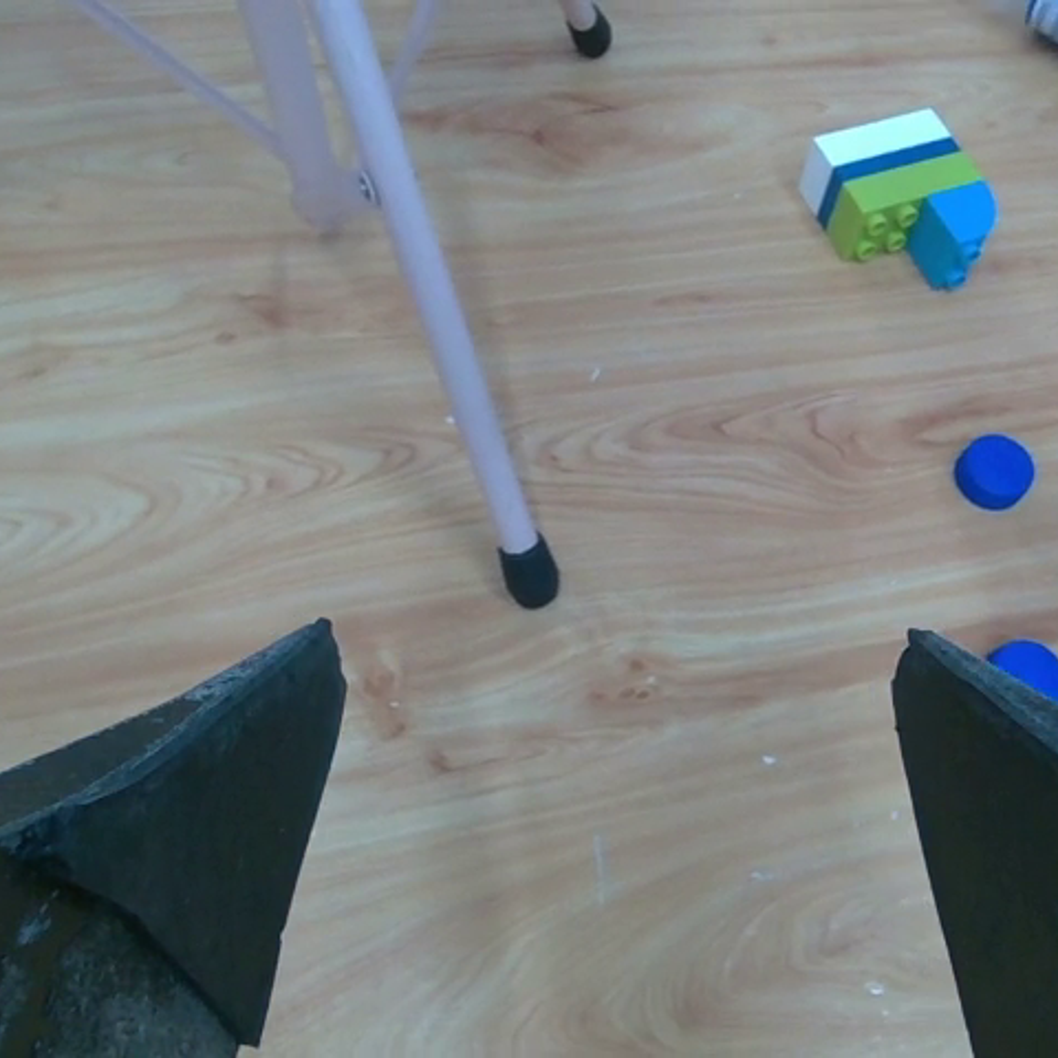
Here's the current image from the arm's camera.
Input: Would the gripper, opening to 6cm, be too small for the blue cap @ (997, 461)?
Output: No.
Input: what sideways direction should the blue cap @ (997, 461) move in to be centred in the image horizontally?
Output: Left.
